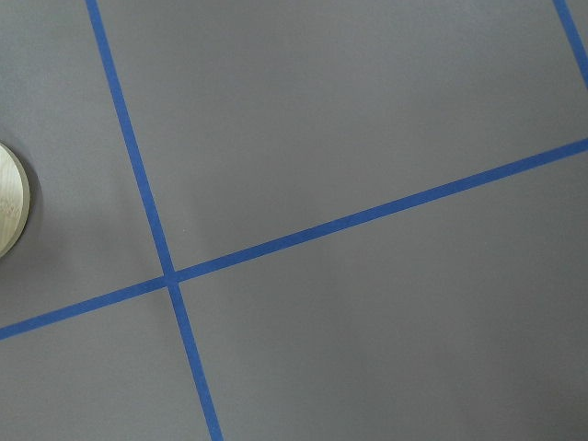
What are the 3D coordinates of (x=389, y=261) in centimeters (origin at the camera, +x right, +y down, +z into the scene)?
(8.2, 3.6, 36.8)

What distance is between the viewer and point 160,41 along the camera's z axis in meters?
0.393

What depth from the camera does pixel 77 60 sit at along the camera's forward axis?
39.6cm

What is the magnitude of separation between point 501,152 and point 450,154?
0.142 feet

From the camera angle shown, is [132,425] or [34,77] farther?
[34,77]

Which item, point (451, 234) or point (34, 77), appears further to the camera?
point (34, 77)

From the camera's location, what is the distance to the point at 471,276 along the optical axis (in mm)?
364

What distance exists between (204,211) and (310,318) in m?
0.132

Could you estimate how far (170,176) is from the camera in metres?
0.384

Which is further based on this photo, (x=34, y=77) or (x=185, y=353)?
(x=34, y=77)

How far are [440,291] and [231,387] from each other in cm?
19.7

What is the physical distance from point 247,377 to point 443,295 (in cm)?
18.2

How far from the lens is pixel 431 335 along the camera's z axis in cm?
36.2

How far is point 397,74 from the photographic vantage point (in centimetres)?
38.0

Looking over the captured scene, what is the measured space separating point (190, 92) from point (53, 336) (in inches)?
9.83

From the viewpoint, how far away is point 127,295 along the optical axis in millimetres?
378

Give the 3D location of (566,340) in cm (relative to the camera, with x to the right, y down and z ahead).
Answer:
(22.8, 10.0, 35.6)

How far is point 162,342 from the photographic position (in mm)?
373

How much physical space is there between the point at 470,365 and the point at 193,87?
0.342 m

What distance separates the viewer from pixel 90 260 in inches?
15.03

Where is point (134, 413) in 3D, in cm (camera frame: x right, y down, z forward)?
(-13.8, 16.8, 37.0)
